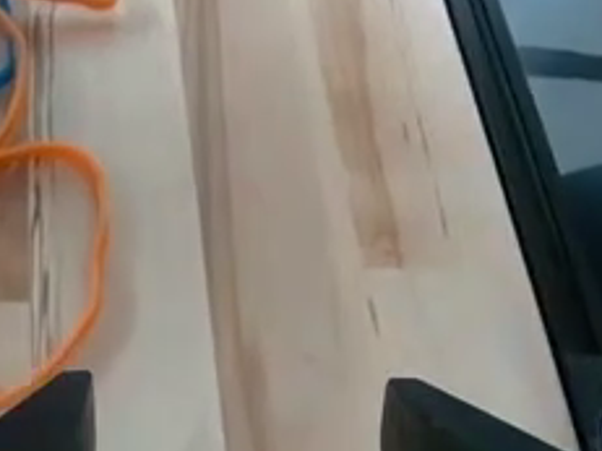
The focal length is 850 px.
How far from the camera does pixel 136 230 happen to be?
0.21 meters

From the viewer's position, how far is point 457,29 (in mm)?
294

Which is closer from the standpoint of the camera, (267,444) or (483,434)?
(483,434)

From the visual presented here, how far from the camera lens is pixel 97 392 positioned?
0.19m

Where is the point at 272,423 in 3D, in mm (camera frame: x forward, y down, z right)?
(198, 47, -7)

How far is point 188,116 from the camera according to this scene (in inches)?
9.33

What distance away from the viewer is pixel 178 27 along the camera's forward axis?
25.3cm

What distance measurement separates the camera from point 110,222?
211mm

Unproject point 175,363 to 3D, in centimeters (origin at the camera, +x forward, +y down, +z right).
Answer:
(19.7, 3.3, -3.0)

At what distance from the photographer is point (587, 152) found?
5.155ft

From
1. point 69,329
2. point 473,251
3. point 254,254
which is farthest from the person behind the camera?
point 473,251

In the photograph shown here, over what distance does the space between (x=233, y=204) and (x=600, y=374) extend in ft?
0.35

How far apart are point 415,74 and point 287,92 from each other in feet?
0.15

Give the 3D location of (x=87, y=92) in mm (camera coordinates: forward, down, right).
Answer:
(229, -37, -59)

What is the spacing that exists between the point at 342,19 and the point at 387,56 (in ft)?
0.06

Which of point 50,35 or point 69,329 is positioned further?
point 50,35

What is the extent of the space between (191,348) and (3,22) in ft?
0.35

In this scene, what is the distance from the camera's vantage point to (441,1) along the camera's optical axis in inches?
11.77

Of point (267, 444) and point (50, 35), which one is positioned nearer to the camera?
point (267, 444)

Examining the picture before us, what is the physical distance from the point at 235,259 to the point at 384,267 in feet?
0.14

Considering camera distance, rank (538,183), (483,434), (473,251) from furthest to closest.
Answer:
1. (538,183)
2. (473,251)
3. (483,434)

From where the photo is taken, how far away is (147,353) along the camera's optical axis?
0.20m

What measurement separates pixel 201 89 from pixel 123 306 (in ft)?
0.24
